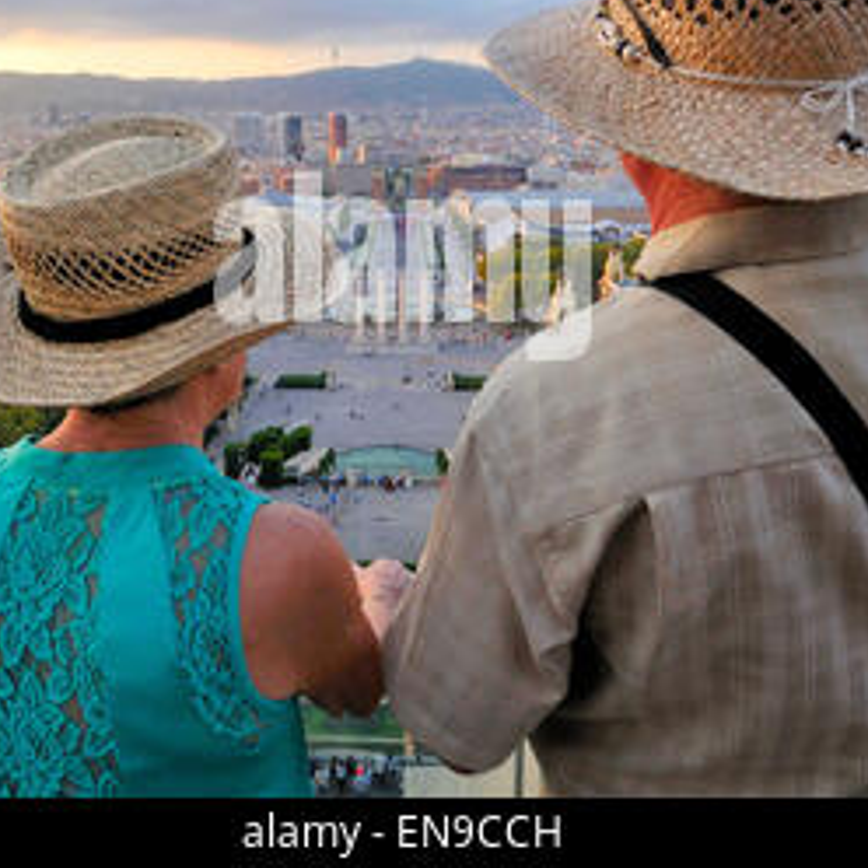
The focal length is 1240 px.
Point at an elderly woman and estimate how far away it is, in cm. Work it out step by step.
Pixel: (124, 491)
Edges: (103, 127), (159, 792)
Apparent span = sqrt((159 - 103)^2 + (792 - 127)^2) = 667 px
True span ≈ 50.9 cm
Distance from the camera = focal length * true span / apparent span = 1240 * 50.9 / 667 = 94.6 cm
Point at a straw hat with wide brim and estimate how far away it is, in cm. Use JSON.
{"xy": [775, 22], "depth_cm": 87.9}
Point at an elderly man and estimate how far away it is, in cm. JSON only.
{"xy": [764, 365], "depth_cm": 82.5}
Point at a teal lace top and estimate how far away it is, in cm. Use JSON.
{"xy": [103, 631], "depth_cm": 90.0}
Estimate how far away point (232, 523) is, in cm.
90.7
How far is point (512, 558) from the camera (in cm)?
85.1
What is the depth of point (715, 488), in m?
0.811
